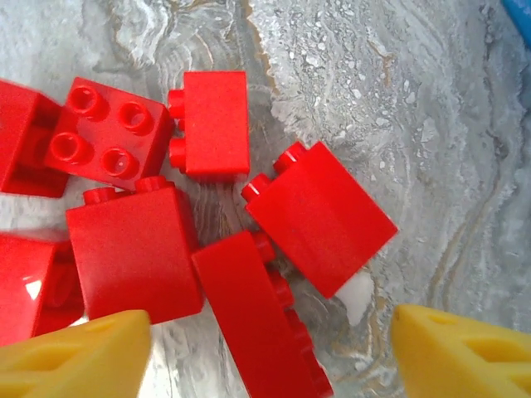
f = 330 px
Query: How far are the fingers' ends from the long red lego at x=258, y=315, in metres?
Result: 0.004m
